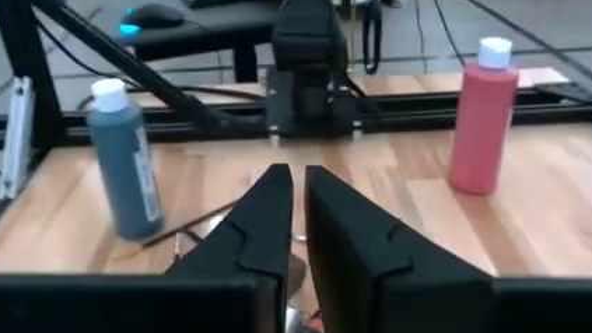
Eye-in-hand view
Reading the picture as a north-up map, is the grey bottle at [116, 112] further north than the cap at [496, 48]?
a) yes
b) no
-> b
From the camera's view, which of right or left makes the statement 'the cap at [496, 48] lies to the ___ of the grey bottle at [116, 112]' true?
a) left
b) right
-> b
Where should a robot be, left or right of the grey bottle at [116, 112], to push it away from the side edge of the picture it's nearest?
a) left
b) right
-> a
